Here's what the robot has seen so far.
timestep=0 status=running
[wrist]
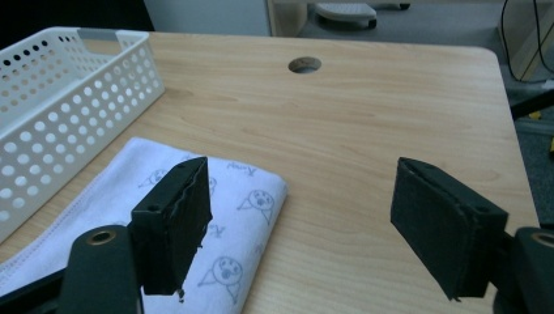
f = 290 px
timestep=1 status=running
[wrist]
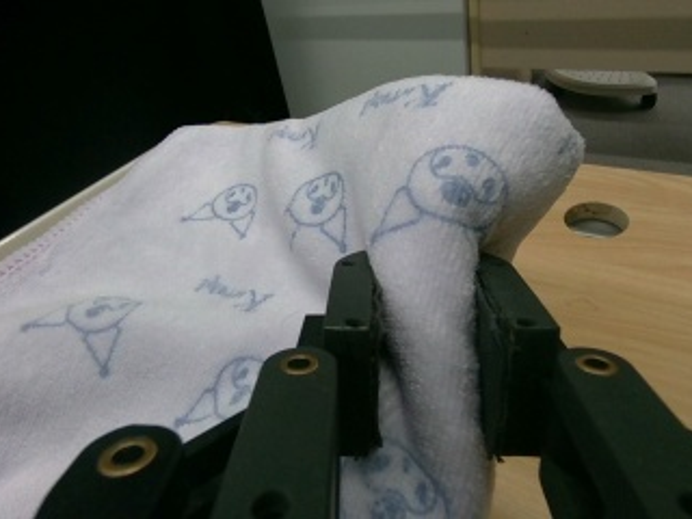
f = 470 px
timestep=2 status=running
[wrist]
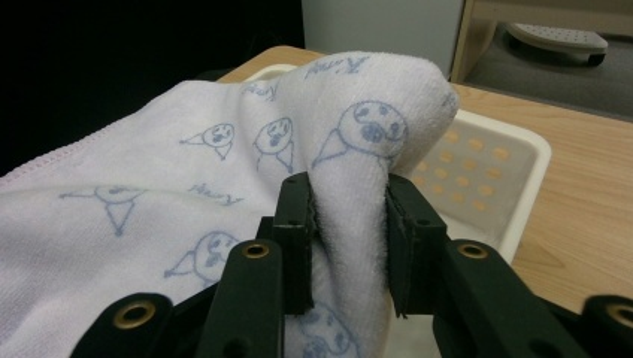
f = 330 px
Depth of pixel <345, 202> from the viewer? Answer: Somewhere near 8.8 centimeters.
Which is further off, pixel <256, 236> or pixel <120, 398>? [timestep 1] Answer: My answer is pixel <256, 236>.
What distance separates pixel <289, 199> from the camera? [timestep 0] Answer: Roughly 25.7 centimeters.
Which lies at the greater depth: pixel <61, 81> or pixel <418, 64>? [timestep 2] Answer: Pixel <61, 81> sits farther back.
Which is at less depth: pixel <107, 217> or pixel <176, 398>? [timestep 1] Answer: Pixel <176, 398> is closer.
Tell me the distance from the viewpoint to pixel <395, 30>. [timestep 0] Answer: Pixel <395, 30> sits about 168.0 centimeters away.
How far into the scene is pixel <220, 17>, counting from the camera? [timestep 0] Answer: Somewhere near 146.5 centimeters.
